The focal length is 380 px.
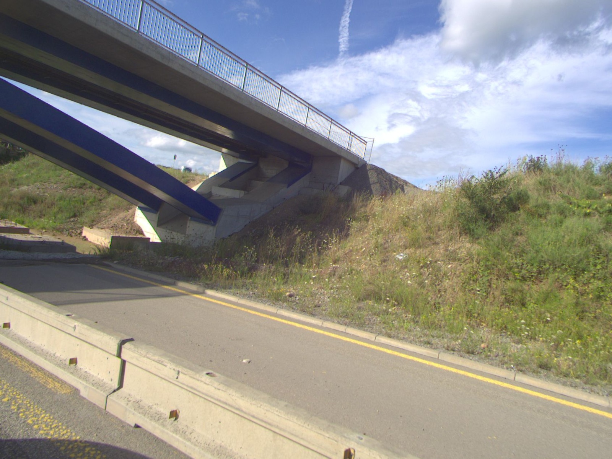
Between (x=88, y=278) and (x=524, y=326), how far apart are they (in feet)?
27.9

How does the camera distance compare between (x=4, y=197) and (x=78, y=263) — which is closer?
(x=78, y=263)

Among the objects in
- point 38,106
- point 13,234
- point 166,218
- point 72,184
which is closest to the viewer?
point 38,106

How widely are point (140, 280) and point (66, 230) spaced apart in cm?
1841

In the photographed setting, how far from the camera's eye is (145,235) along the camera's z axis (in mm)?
23861

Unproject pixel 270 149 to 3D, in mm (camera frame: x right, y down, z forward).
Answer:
(-2182, -4830, 23983)

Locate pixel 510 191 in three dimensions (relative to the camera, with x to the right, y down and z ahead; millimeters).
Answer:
(6044, -1077, 10785)

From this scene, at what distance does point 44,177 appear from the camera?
30.2m

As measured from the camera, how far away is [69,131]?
14371mm

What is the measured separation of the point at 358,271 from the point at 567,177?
23.1 feet

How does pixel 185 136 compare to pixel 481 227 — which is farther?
pixel 185 136

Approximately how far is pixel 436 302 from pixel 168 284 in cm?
615

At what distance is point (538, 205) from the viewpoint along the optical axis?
10.6m

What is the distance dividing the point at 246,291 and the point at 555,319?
20.7 ft

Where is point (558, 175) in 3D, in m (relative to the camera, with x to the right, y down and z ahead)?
(8.47, -1.76, 12.16)

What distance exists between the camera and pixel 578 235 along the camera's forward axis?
29.1 ft

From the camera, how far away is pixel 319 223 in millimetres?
19650

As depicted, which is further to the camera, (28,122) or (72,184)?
(72,184)

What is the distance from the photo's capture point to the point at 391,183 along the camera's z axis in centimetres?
2696

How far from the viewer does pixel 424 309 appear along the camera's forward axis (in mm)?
7297

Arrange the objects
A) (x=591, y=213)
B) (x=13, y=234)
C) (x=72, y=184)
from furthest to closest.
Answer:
(x=72, y=184) > (x=13, y=234) > (x=591, y=213)

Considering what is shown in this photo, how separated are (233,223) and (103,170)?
7.11m

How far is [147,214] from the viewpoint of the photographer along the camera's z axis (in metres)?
24.0
